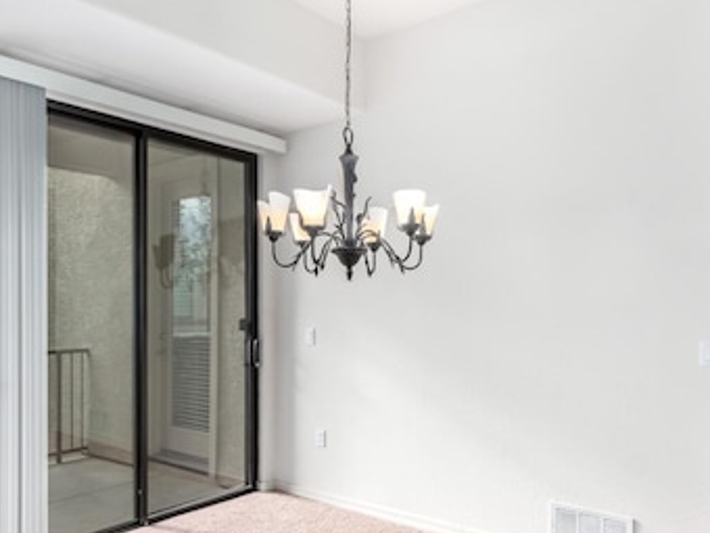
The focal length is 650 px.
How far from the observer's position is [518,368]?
343 centimetres

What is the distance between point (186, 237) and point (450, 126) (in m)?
1.75

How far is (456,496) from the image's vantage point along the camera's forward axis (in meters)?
3.61

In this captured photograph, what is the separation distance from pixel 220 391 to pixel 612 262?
257 cm

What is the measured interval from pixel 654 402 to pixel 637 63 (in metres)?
1.59

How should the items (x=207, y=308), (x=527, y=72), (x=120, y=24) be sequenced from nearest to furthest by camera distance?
(x=120, y=24), (x=527, y=72), (x=207, y=308)

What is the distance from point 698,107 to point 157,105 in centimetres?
275

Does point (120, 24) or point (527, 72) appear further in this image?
point (527, 72)

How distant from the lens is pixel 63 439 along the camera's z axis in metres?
3.52

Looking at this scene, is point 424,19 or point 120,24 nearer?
point 120,24

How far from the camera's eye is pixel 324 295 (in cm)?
431

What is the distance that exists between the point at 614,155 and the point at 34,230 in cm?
281

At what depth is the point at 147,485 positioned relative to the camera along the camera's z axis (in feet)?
12.4

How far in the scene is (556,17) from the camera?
3.44m

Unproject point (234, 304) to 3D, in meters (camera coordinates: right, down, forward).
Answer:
(-0.82, 0.26, 4.46)

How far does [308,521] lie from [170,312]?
1.53 m

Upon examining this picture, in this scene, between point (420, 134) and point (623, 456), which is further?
point (420, 134)

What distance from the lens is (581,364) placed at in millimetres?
3236

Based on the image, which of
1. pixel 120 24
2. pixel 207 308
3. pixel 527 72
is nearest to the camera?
pixel 120 24

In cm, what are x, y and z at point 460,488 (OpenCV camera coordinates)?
(59, 124, 360)

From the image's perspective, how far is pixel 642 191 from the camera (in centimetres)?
313

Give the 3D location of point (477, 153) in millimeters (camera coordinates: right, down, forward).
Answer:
(674, -616, 3678)

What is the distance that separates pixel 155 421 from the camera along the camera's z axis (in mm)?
3875
